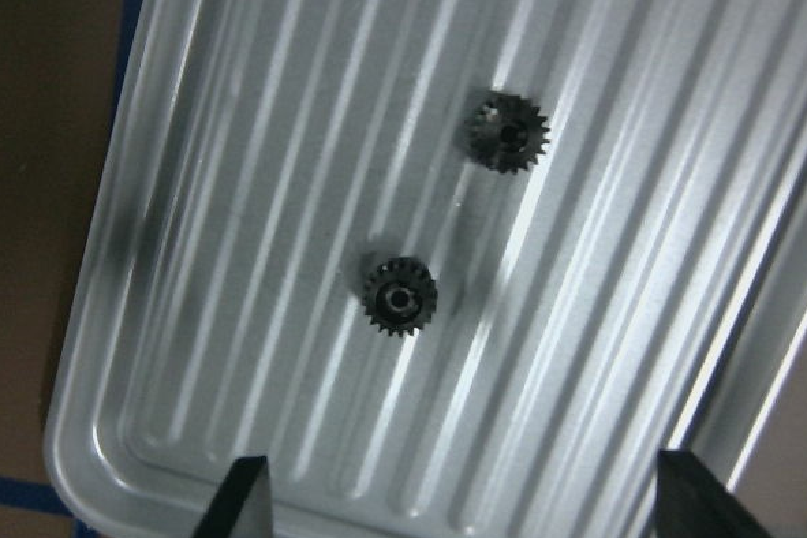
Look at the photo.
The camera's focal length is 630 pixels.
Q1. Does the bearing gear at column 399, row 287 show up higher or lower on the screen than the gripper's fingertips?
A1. higher

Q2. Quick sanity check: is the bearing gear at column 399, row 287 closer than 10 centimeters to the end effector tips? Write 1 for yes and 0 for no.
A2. 1

